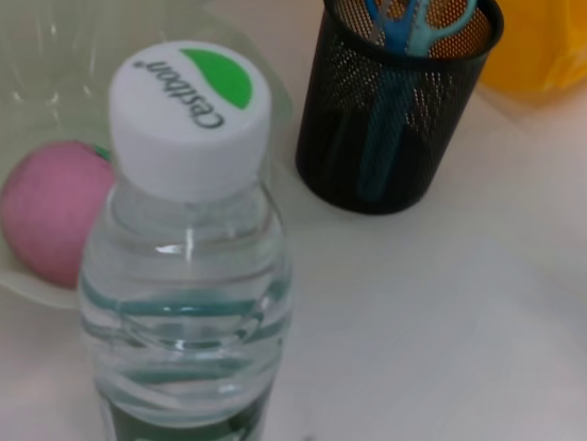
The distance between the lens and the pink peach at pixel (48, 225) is 259 millimeters.
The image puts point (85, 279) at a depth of 163 millimeters.
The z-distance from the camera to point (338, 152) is 330 millimeters.
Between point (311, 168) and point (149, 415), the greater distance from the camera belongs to point (311, 168).
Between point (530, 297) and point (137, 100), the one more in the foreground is point (137, 100).
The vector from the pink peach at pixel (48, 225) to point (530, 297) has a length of 231 millimeters.
